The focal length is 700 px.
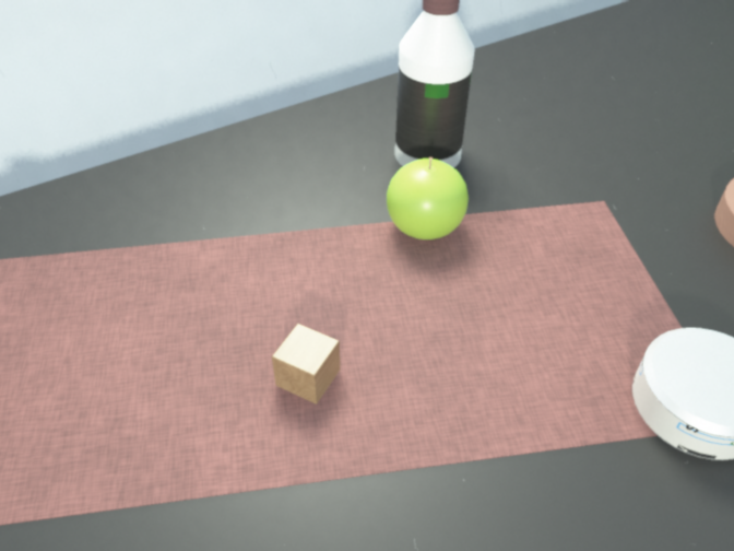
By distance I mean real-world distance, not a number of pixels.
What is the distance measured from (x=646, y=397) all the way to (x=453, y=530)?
0.15 meters

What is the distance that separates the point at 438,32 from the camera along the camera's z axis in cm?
56.4

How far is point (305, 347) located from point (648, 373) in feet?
0.73

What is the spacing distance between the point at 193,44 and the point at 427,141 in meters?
0.40

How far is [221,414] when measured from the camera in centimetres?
46.4

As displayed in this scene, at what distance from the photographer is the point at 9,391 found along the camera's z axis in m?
0.47

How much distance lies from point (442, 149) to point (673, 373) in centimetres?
28.4

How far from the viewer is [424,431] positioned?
456 mm

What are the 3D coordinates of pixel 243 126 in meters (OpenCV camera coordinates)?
(-0.124, -0.150, 0.701)

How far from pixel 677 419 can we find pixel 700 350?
0.187 ft

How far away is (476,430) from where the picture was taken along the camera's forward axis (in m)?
0.46

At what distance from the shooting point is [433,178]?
21.48 inches

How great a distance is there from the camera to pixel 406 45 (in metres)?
0.58

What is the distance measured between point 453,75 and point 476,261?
0.15 metres

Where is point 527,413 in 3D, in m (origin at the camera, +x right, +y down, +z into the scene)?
(0.106, 0.092, 0.467)

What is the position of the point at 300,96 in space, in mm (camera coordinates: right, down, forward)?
(-95, -256, 1004)

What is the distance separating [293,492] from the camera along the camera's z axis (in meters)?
0.43

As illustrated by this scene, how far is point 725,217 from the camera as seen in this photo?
587 millimetres
